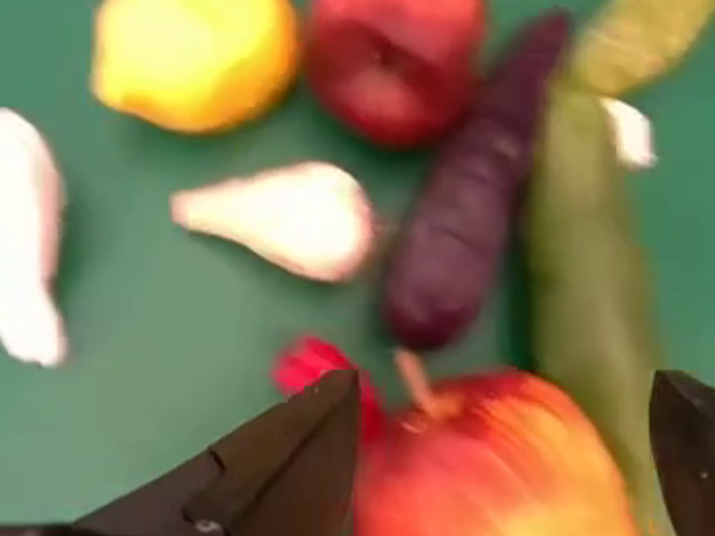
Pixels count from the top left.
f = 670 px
Input: To correct an aim that landed on the lemon when the red fruit at pixel [401, 29] was the target, which way in the image should it move, right or left?
Output: right
Input: Sweeping your eyes right to left across the picture, which one do you see second, the lemon or the red-and-yellow round fruit at pixel [492, 514]?
Output: the lemon
Input: Would the right arm have the shorter reach to the dark eggplant, if arms stood at the photo's left and right edges?
Output: yes
Input: Reading the image line by line, starting at the top like a page of text, which of the dark eggplant or the red-and-yellow round fruit at pixel [492, 514] comes earlier?
Output: the dark eggplant
Input: Suppose another picture is butted against this photo's left edge. Is the dark eggplant nearer that shared border than the opposite edge?
Output: no
